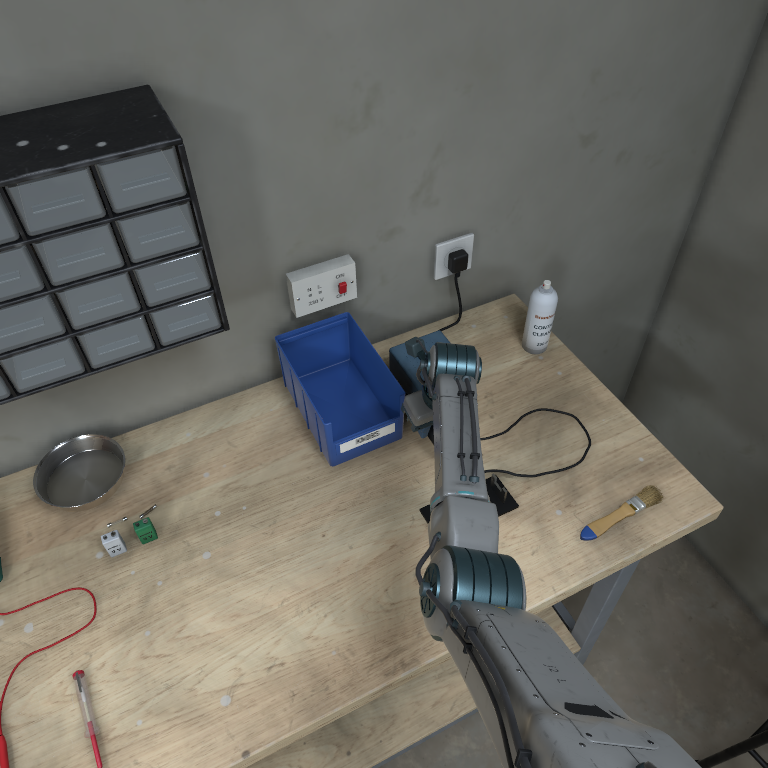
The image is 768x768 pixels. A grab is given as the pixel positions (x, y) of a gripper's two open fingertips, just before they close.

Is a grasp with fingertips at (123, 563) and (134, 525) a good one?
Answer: No

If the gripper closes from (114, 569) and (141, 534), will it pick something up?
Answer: No

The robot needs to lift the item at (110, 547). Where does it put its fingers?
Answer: [[99, 562], [127, 528]]

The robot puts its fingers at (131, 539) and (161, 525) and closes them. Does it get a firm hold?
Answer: Yes

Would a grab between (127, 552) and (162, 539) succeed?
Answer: No

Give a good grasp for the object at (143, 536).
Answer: [[134, 539], [159, 527]]

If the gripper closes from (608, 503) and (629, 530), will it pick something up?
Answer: Yes

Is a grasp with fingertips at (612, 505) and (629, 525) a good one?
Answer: Yes

